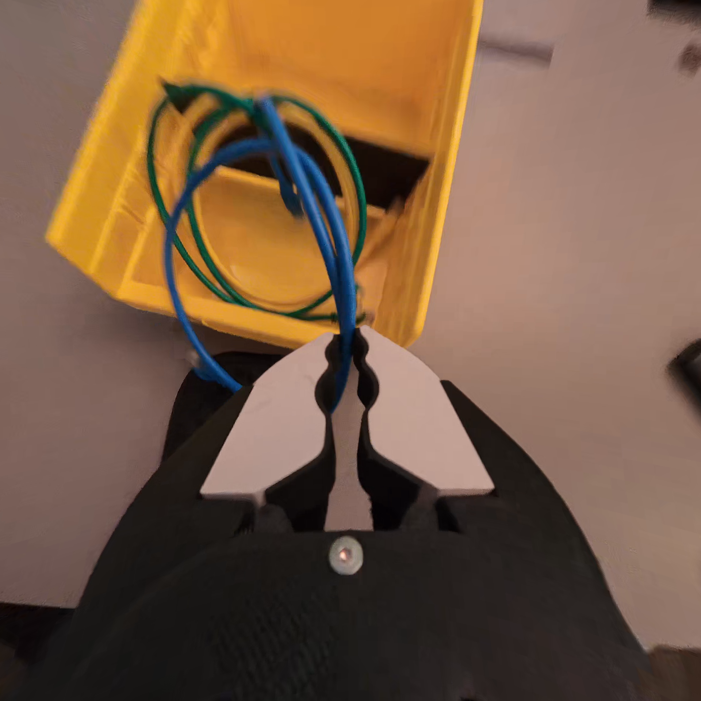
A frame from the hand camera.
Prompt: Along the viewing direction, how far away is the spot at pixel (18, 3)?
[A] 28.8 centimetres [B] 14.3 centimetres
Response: [A]

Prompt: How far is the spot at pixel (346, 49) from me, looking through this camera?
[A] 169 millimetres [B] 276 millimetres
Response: [B]

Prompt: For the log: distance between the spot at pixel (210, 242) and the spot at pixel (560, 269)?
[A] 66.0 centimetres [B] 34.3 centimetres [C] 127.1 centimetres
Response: [B]

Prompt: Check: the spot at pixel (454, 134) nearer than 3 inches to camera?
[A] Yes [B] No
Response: [B]

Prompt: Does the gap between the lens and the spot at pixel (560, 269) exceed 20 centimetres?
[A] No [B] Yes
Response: [B]

